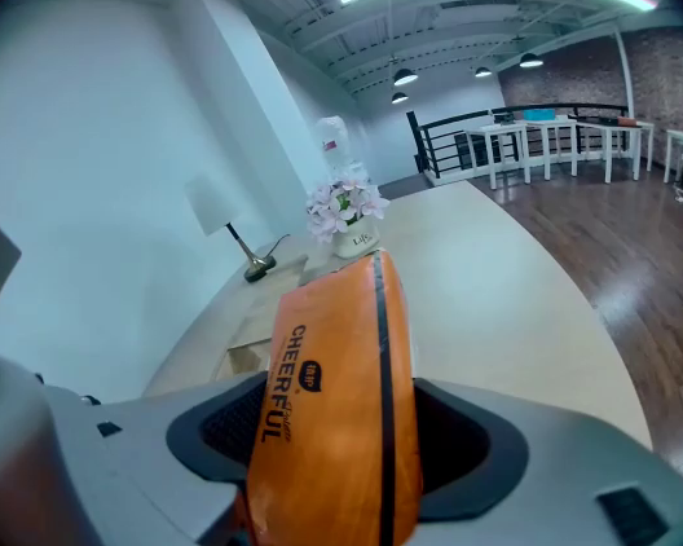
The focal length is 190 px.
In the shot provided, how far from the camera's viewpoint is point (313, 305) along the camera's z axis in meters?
0.115

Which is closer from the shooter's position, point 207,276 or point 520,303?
point 520,303

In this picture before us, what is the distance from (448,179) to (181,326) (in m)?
3.541

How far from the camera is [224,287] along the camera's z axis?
0.765 metres

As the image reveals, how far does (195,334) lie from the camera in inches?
21.38

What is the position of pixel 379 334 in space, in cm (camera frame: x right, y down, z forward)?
(1.9, 3.0, 9.2)

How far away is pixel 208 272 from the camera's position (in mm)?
743

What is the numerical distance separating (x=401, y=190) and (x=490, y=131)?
197.3 centimetres

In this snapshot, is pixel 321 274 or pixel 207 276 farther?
pixel 207 276

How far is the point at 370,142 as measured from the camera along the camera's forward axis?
4.550 m

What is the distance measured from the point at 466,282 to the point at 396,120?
5.504m

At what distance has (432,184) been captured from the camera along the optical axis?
304.2cm

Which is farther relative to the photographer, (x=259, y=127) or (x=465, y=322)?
(x=259, y=127)

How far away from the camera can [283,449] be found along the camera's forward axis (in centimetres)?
7.0

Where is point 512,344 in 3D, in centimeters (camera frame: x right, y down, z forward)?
(19.6, 8.0, 17.0)

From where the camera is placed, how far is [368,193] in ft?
1.260

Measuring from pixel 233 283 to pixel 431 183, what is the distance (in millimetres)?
3638
